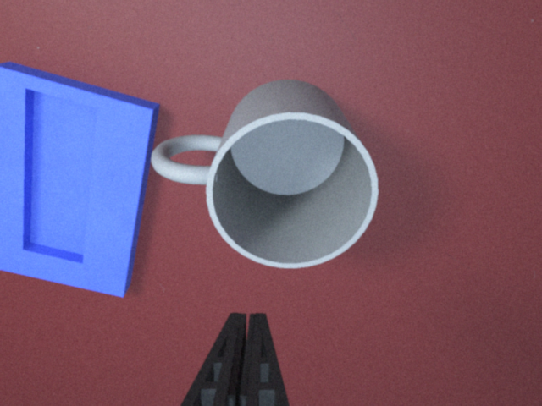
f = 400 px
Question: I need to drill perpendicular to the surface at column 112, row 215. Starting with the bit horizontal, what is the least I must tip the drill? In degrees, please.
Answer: 90

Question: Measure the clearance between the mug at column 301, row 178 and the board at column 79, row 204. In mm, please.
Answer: 21

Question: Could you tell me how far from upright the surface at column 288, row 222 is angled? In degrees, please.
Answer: 0

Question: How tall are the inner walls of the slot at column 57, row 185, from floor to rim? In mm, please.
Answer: 10

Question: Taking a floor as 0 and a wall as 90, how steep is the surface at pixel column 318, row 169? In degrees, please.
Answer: 0

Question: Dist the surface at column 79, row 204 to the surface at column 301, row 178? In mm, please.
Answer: 164

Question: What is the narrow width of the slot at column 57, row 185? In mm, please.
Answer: 44

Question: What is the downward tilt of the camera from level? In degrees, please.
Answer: 64

